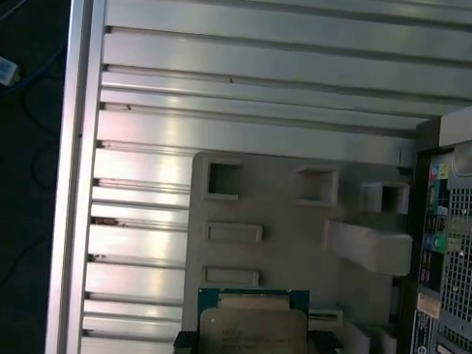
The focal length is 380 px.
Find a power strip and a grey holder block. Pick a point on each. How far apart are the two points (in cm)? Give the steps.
Power strip: pixel (5, 73), depth ≈ 118.2 cm
Grey holder block: pixel (381, 251), depth ≈ 26.0 cm
Gap in the image plane ≈ 90.9 cm
Depth gap = 118.2 − 26.0 = 92.2 cm
Distance = √(gap in the image plane² + depth gap²) = √(90.9² + 92.2²) = 129.5 cm
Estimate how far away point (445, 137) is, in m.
0.340
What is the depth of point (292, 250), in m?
0.397
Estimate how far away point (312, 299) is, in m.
0.399
